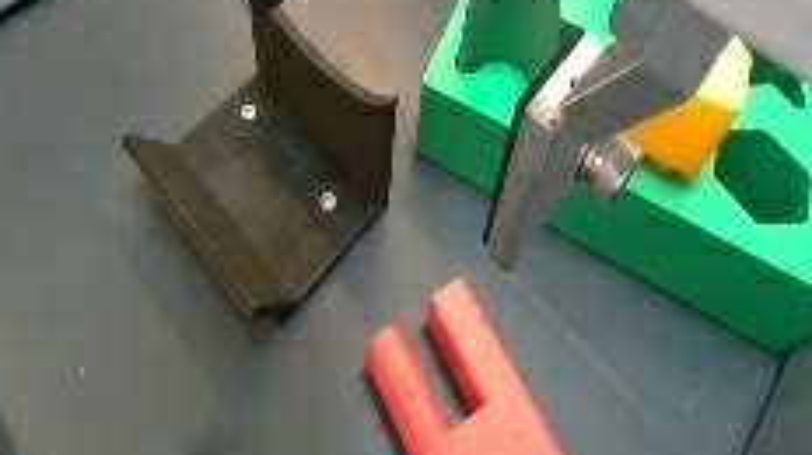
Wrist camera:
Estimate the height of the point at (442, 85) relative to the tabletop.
4.9 cm
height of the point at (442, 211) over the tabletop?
0.0 cm
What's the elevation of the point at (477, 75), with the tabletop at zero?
5.0 cm
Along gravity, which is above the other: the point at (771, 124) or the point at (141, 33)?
the point at (771, 124)
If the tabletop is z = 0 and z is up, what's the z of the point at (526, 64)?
5.7 cm
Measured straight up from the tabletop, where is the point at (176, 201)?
3.6 cm
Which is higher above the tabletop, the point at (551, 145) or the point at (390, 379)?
the point at (551, 145)
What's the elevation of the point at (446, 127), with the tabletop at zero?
2.9 cm
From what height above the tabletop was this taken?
28.3 cm
